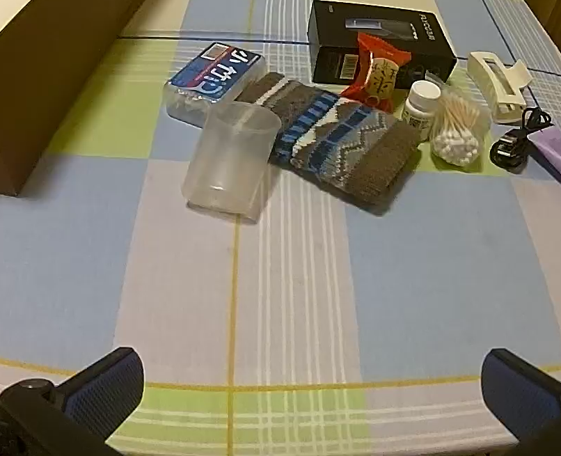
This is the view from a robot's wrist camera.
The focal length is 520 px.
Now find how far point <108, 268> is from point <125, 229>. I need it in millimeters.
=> About 32 millimeters
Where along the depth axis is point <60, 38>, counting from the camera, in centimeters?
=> About 35.3 centimeters
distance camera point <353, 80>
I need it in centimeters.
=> About 45.7 centimeters
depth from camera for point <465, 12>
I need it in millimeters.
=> About 578 millimeters
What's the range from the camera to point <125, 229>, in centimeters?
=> About 34.1 centimeters
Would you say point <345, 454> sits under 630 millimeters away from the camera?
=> Yes
